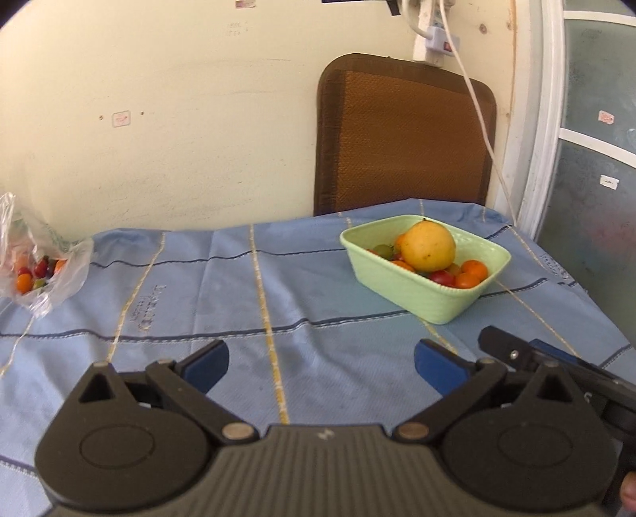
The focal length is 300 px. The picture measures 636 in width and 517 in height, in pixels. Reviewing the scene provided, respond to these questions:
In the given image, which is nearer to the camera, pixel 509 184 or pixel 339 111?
pixel 339 111

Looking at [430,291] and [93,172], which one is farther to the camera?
[93,172]

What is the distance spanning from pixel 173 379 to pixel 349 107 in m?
0.456

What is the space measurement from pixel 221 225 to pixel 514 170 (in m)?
0.626

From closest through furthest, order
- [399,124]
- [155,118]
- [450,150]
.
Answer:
1. [155,118]
2. [399,124]
3. [450,150]

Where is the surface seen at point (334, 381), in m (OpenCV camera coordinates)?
(0.007, 0.085, 0.226)

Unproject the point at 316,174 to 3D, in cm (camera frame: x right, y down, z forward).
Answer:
(-1.6, -16.6, 47.4)

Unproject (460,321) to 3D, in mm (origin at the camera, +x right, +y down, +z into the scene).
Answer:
(146, 51, 296)

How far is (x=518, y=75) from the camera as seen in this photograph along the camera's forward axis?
44.2cm

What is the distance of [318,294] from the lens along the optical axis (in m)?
0.330

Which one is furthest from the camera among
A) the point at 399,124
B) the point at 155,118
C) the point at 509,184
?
the point at 509,184

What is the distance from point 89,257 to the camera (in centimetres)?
28.8

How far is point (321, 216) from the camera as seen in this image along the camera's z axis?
491mm

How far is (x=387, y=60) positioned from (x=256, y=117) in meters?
0.235

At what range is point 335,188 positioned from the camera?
49.2 cm

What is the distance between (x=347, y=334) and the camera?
274 mm

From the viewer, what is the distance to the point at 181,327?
26.9cm

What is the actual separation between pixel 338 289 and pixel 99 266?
0.358 meters

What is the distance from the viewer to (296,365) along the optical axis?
23.9cm

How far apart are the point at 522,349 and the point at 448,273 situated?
0.583 ft

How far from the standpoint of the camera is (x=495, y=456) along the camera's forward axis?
0.148ft

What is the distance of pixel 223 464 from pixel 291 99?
482 millimetres

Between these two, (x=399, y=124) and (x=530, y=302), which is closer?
(x=530, y=302)
